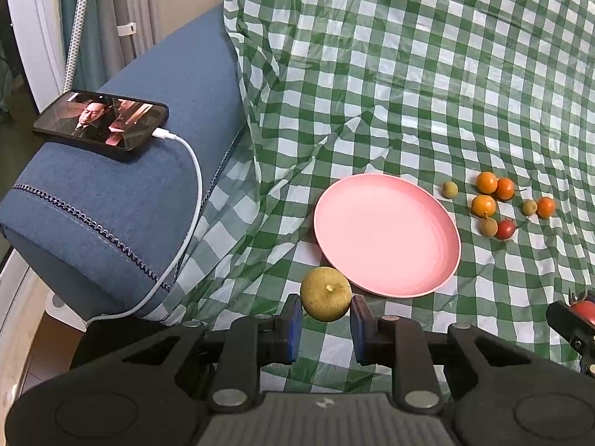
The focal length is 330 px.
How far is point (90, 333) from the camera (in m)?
0.23
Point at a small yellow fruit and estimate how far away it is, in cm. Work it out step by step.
Location: (325, 291)
Edge pixels: (306, 275), (344, 313)
Size in pixels = sqrt((344 - 306)**2 + (313 - 275)**2) = 54 px
Real size ~ 2.4 cm
Depth = focal length * real size / size in pixels = 330 * 2.4 / 54 = 14.7 cm
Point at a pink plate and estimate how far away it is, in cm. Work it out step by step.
Location: (381, 230)
Edge pixels: (331, 186), (443, 284)
Size in pixels = sqrt((443 - 331)**2 + (284 - 186)**2) = 149 px
Real size ~ 19.4 cm
Depth = focal length * real size / size in pixels = 330 * 19.4 / 149 = 43.0 cm
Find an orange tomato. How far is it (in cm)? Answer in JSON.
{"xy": [506, 186], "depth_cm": 49.6}
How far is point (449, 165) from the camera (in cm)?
54.4
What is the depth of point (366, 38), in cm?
57.7
